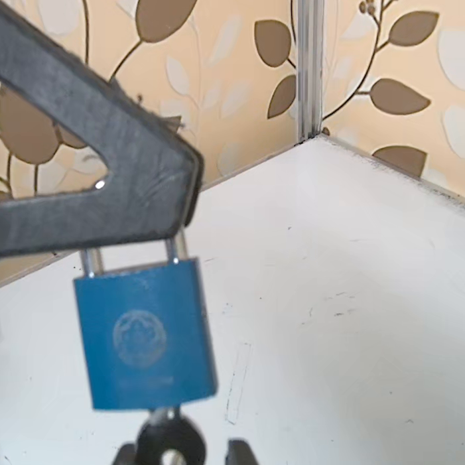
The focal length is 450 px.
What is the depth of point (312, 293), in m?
0.54
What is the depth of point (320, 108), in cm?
86.2
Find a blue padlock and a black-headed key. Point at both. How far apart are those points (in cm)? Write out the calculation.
Blue padlock: at (146, 337), depth ≈ 8.3 cm
Black-headed key: at (170, 448), depth ≈ 8.4 cm
Difference across the image ≈ 2.0 cm
Depth difference = 8.4 − 8.3 = 0.1 cm
Total distance = √(difference across the image² + depth difference²) = √(2.0² + 0.1²) = 2.0 cm
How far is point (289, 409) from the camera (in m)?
0.43
